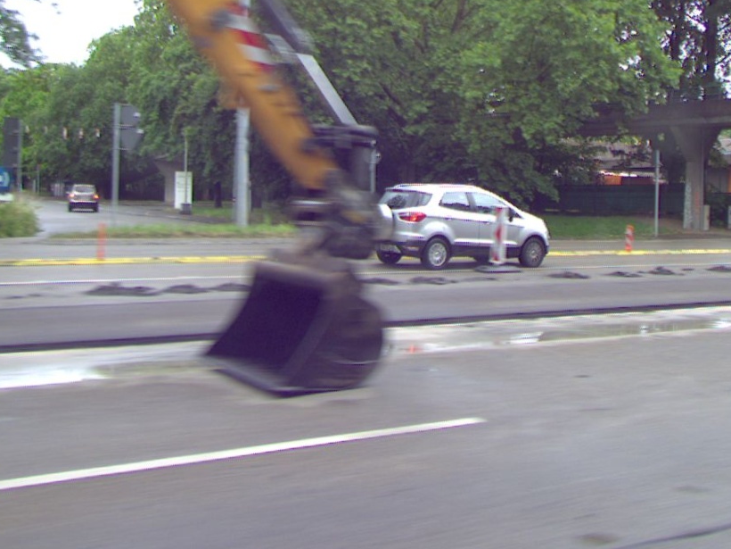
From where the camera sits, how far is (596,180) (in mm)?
50888

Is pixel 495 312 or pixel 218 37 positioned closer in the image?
pixel 218 37

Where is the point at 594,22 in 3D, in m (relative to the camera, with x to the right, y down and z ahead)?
(8.33, -8.85, 32.05)

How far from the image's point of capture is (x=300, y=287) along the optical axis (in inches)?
280

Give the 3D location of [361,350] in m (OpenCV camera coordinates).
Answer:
(-0.04, 0.56, 6.87)

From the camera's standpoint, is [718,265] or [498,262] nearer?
[498,262]

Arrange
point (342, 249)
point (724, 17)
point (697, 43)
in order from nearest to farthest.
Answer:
point (342, 249), point (724, 17), point (697, 43)

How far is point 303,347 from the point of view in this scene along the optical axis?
265 inches

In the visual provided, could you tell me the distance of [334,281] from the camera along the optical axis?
263 inches

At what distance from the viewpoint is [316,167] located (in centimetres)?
708

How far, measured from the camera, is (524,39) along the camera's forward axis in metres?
40.1

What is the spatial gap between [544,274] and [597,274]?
0.92 meters

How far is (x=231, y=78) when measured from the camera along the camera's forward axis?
6.66 m

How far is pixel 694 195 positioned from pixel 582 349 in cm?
3675

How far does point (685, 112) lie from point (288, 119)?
3716cm

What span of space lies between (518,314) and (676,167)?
3950cm

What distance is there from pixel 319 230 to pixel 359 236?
0.34 meters

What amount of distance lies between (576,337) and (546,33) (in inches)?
1141

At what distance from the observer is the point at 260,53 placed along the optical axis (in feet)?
22.1

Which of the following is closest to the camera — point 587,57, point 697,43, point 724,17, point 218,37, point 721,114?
point 218,37

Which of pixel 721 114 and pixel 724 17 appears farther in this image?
pixel 724 17

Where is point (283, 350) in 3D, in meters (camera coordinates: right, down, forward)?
(-0.73, 0.64, 7.79)

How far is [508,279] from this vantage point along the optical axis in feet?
46.9
